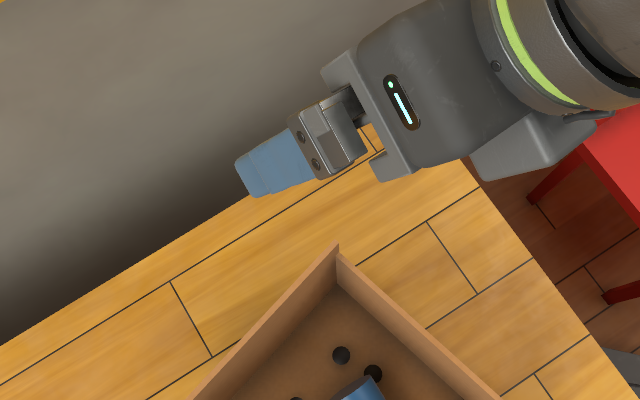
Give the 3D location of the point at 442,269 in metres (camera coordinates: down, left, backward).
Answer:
(0.102, -0.180, -0.895)

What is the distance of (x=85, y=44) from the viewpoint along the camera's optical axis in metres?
0.75

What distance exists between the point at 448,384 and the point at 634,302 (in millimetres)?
994

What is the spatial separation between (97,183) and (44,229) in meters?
0.14

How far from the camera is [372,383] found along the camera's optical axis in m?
0.79

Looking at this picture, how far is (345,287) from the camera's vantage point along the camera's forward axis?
852mm

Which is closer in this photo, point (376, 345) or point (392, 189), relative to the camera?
point (376, 345)

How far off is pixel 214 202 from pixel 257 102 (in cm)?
39.8

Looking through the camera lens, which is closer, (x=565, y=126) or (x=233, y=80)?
(x=565, y=126)

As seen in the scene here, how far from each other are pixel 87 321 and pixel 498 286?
1.972 feet

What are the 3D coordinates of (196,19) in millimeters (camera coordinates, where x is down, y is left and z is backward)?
(-247, 169, -835)

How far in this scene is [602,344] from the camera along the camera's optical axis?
156.9cm

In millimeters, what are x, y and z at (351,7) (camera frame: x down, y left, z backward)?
(-330, -54, -1045)

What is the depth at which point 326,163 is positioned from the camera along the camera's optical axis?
8.40 inches

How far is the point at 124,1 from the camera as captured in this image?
72.9 centimetres

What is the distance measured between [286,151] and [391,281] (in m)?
0.69

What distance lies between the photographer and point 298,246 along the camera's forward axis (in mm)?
912

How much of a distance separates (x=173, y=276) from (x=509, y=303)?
49.2 cm

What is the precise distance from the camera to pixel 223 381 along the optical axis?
67.7 centimetres

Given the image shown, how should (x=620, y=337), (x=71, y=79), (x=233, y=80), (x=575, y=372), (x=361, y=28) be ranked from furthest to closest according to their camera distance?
(x=620, y=337) → (x=361, y=28) → (x=233, y=80) → (x=575, y=372) → (x=71, y=79)

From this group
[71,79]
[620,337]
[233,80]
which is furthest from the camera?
[620,337]

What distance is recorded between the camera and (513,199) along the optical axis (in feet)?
5.52

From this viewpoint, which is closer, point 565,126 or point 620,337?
point 565,126
